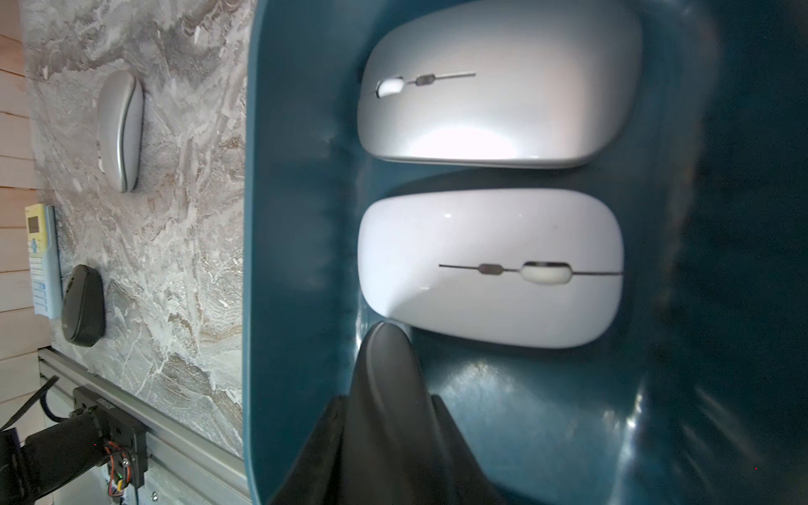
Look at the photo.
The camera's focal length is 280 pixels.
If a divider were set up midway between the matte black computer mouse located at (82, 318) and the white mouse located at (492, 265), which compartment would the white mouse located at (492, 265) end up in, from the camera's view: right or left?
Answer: right
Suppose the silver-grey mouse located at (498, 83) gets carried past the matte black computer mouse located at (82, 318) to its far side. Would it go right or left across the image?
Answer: left
